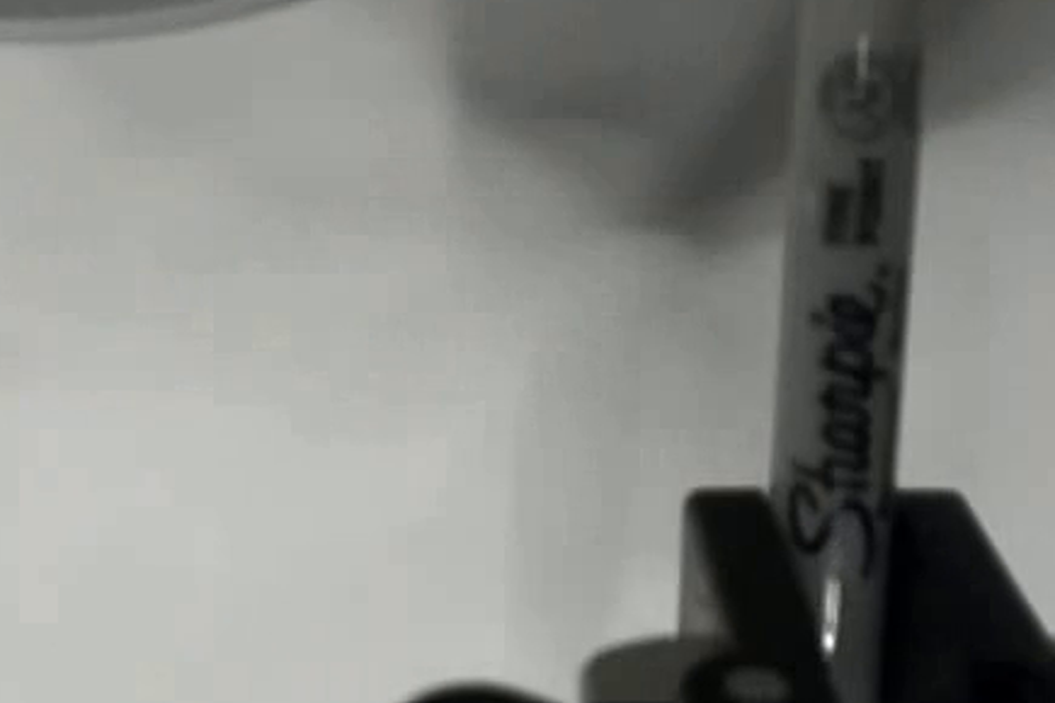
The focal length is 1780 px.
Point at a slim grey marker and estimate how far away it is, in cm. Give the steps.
Location: (857, 13)
Opposite edges: (785, 254), (911, 262)
Size in the image = sqrt((911 - 785)^2 + (262 - 254)^2) = 126 px
Actual size: about 1.1 cm
Depth = focal length * actual size / size in the image = 1780 * 1.1 / 126 = 15.5 cm
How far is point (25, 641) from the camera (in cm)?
26.1
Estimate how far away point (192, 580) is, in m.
0.254
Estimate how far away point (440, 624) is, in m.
0.254
